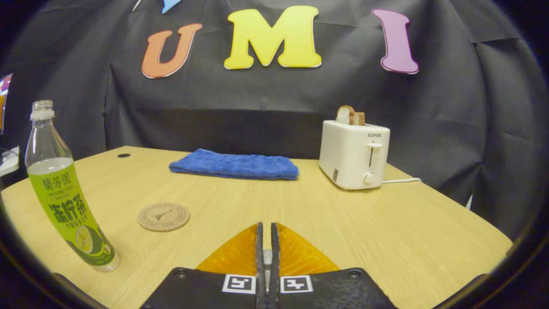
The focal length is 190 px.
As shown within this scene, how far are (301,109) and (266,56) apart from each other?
0.819 feet

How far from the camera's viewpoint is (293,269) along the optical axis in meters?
0.08

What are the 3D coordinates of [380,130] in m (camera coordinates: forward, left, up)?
(0.369, -0.238, 0.057)

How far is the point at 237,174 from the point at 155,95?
1.840ft

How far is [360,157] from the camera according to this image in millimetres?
387

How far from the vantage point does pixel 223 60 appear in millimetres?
603

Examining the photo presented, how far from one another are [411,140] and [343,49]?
442 millimetres

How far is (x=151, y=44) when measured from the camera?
2.002ft

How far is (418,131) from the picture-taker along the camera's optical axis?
0.53m

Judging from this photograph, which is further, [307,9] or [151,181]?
[307,9]

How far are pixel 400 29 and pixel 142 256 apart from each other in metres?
0.94

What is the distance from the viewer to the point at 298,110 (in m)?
0.60

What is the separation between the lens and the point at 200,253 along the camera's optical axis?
7.92 inches

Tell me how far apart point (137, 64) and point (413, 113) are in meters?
1.22

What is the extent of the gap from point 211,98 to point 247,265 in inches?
25.93

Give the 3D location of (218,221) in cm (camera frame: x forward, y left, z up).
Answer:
(28.5, 9.1, -12.6)

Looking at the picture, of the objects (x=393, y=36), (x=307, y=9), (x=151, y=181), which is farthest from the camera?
(x=307, y=9)

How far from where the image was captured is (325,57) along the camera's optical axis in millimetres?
540

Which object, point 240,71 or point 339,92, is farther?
point 240,71

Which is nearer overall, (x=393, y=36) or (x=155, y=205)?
(x=155, y=205)

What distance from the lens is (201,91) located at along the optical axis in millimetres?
630

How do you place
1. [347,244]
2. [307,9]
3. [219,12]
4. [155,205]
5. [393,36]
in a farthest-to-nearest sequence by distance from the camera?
[219,12], [307,9], [393,36], [155,205], [347,244]

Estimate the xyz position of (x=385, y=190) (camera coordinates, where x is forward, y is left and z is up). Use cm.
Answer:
(40.3, -27.5, -10.5)
